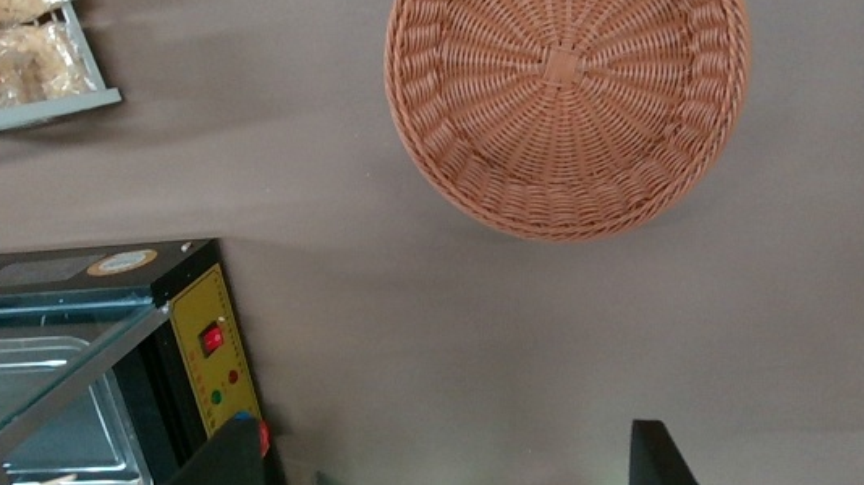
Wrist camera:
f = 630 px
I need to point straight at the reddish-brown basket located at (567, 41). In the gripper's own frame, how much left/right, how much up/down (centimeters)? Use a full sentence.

To center the reddish-brown basket located at (567, 41) on the tool axis, the gripper moves 7.4 centimeters right and 14.9 centimeters up.

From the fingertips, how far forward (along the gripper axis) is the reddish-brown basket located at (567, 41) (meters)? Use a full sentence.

For the fingertips to be even with the reddish-brown basket located at (567, 41), the arm must advance 0.407 meters.

